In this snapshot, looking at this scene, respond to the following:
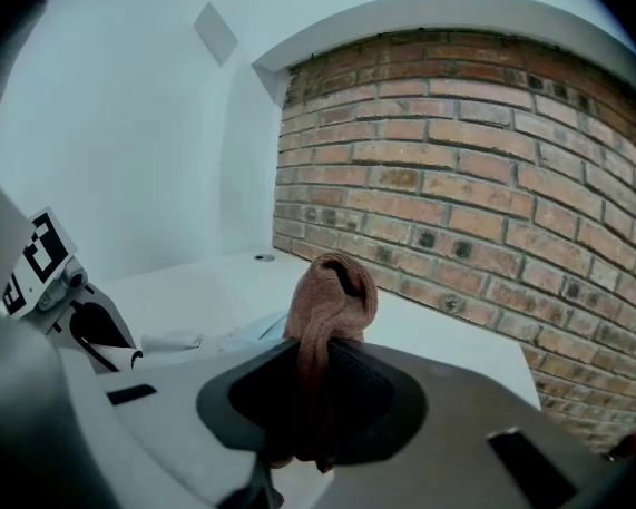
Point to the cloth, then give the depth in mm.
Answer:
[331, 302], 107 mm

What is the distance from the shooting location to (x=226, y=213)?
494mm

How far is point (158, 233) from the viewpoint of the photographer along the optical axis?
0.356 m

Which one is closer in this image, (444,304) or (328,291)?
(328,291)

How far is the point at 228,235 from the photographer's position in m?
0.519

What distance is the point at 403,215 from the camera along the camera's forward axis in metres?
0.352

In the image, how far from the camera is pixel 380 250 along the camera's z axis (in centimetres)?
39.7

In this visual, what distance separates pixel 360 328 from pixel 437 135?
41.7 centimetres

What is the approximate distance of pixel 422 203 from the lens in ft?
1.061

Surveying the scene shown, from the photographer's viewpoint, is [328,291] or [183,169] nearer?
[328,291]

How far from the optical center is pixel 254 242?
1.962 feet

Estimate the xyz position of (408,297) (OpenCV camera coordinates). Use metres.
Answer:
(0.218, 0.104, 0.371)

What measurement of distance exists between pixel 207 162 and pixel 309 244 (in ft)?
1.322

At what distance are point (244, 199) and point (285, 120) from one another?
32.8 cm

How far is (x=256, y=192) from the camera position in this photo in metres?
0.554

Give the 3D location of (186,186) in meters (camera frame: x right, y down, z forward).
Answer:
(-0.371, -0.195, 0.384)

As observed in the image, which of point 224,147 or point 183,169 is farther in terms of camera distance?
point 224,147

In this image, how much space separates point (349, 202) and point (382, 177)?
104 mm
